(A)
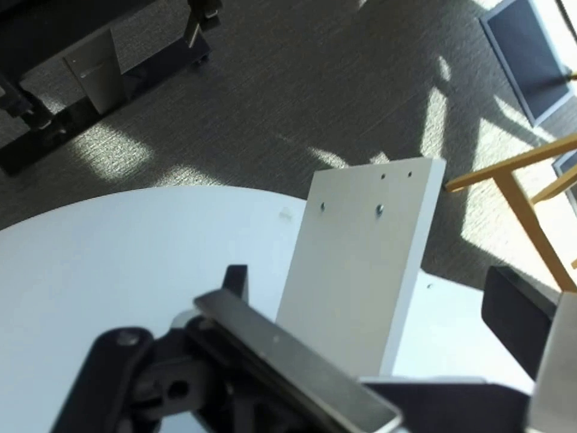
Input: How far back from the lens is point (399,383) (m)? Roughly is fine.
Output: 0.1 meters.
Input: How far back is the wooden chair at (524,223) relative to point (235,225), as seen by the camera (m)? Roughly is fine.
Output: 0.9 meters.
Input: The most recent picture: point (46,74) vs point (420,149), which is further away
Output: Point (420,149).
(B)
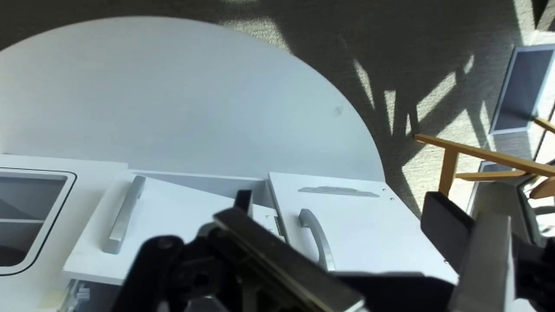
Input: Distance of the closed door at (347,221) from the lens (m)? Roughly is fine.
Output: 0.5 meters.
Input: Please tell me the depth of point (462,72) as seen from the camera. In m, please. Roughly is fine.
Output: 1.5 meters.
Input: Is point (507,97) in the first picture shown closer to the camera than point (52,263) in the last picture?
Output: No.
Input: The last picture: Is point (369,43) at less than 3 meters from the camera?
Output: Yes.
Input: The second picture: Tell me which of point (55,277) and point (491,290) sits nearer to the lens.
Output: Point (491,290).
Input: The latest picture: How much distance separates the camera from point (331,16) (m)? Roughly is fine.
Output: 1.3 meters.
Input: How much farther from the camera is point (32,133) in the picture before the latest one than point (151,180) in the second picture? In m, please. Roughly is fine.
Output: 0.6 meters.
